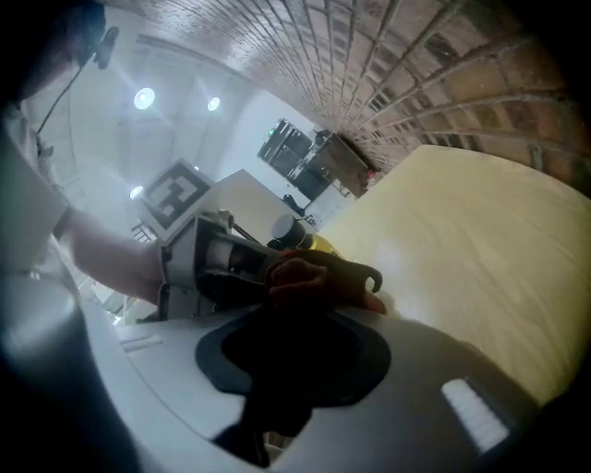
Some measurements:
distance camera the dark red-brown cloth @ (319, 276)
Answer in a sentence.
The depth is 94 millimeters.
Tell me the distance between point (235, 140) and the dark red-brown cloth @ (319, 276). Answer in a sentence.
It comes to 6230 millimeters.
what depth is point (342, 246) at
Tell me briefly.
380 millimeters, roughly.
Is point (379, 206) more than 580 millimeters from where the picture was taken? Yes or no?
no
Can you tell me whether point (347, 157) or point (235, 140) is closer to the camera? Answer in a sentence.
Point (347, 157) is closer.
